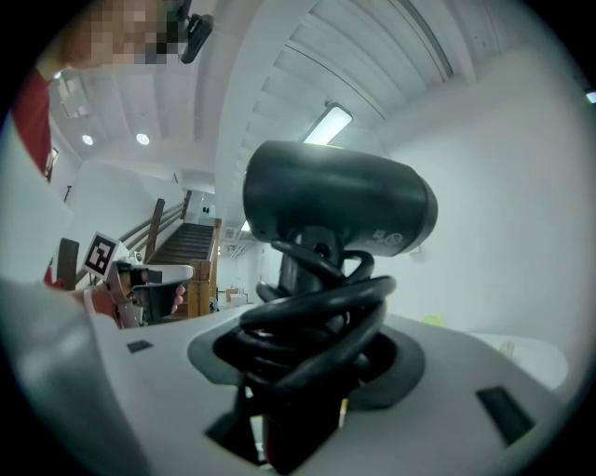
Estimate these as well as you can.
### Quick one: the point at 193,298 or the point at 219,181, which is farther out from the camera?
The point at 219,181, I'd say.

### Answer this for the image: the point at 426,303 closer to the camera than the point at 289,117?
yes

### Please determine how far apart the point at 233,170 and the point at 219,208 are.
The distance is about 1187 mm.

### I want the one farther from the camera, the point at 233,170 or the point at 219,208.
That would be the point at 219,208.

